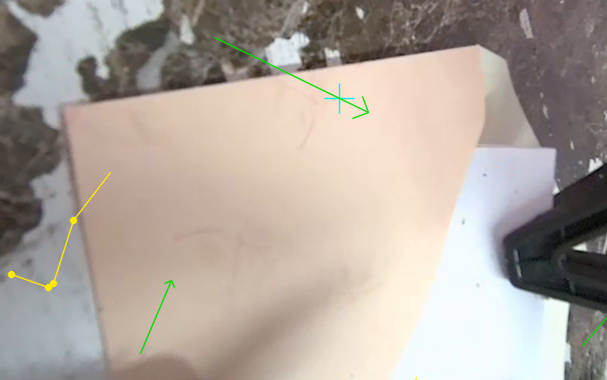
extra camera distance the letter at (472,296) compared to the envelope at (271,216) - 4.7 centimetres.
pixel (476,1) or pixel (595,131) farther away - Pixel (595,131).
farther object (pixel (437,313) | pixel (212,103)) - Pixel (437,313).
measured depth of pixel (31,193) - 8.5 centimetres.
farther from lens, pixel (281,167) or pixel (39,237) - Pixel (281,167).
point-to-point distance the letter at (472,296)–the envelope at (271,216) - 7.9 centimetres.
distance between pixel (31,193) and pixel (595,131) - 21.8 centimetres.
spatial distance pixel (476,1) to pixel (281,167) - 8.9 centimetres.
